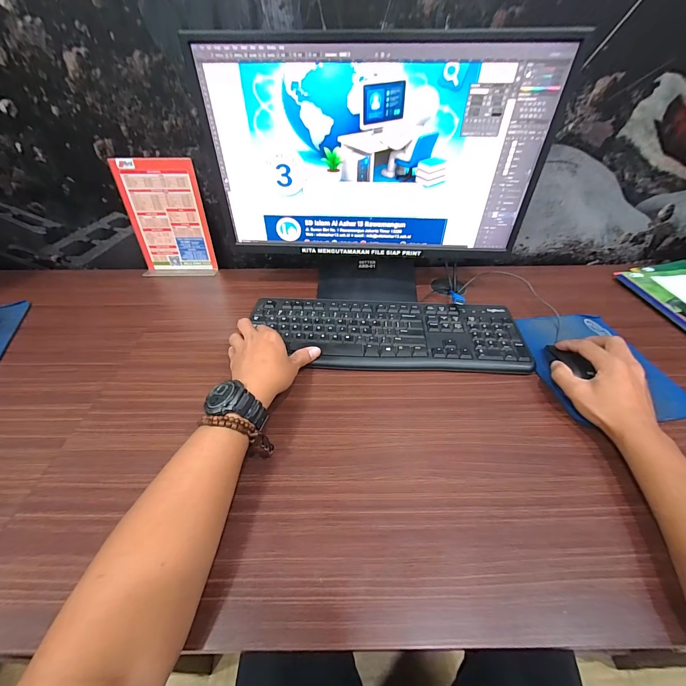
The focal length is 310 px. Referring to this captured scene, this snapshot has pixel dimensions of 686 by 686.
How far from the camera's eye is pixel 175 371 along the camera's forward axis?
1.518 feet

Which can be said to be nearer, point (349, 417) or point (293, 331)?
point (349, 417)

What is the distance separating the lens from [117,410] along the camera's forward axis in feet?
1.35

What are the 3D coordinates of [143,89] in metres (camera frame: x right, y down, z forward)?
(-0.322, -0.409, 0.503)

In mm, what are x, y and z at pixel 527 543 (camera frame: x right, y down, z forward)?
(176, 191, 298)

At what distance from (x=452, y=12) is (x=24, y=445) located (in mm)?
801

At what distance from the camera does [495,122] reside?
43.0 centimetres

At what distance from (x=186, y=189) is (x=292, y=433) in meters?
0.51

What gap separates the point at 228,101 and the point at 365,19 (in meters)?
0.23

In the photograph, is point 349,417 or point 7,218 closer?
point 349,417

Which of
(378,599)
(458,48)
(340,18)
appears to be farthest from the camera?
(340,18)

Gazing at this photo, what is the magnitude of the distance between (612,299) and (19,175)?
1.17 meters

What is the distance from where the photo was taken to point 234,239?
1.854 ft

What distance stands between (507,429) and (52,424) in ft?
1.87

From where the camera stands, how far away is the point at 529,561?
28.8cm

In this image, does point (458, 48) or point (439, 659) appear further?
point (439, 659)

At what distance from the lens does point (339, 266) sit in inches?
25.86

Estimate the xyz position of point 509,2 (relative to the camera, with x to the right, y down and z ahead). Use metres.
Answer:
(0.234, -0.480, 0.439)

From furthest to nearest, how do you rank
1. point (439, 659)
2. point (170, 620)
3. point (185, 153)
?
point (439, 659) → point (185, 153) → point (170, 620)

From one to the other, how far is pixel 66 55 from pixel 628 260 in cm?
112.7

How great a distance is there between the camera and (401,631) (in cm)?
25.4

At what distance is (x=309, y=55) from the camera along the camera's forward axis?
1.303 feet

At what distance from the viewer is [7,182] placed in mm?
594
